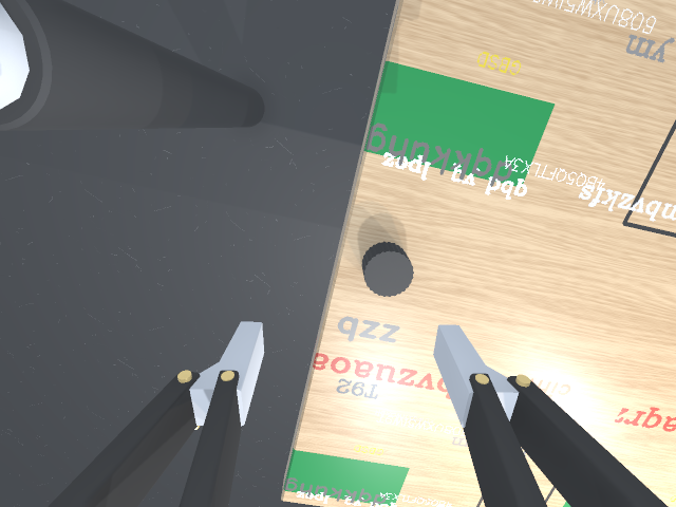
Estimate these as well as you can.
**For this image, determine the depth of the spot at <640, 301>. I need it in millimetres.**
281 mm

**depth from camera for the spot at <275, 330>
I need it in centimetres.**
103.1 cm

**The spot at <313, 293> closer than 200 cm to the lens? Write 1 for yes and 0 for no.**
1

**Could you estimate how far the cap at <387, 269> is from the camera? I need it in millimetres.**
246 mm

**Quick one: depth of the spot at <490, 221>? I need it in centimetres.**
25.7 cm

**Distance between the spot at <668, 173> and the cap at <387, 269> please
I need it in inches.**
8.2 in

